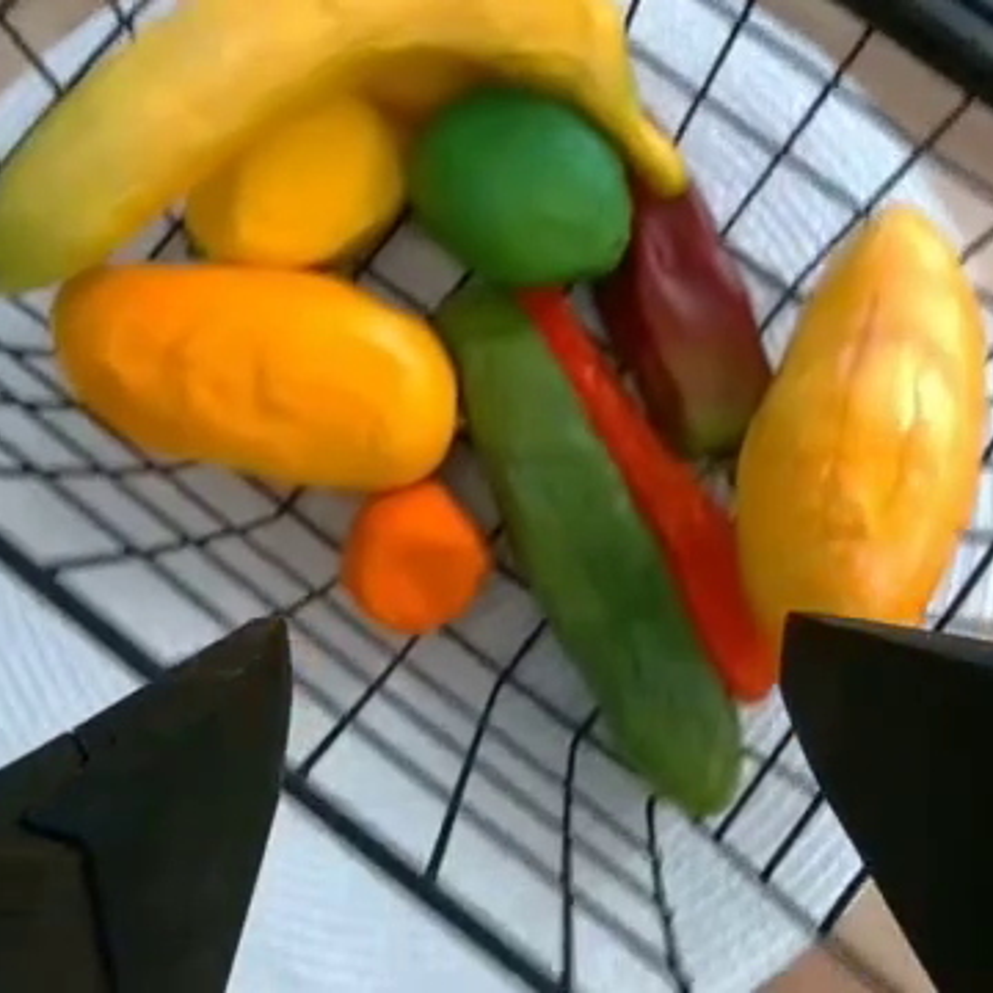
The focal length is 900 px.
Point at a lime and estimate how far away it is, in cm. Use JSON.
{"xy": [519, 183], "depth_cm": 23.3}
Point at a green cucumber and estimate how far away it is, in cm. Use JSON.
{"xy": [588, 553], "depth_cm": 24.2}
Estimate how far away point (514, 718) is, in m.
0.277
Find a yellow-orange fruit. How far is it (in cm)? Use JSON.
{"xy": [257, 373], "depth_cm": 22.9}
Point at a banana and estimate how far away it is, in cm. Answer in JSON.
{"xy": [282, 89], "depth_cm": 22.1}
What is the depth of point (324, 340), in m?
0.232
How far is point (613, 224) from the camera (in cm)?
24.2
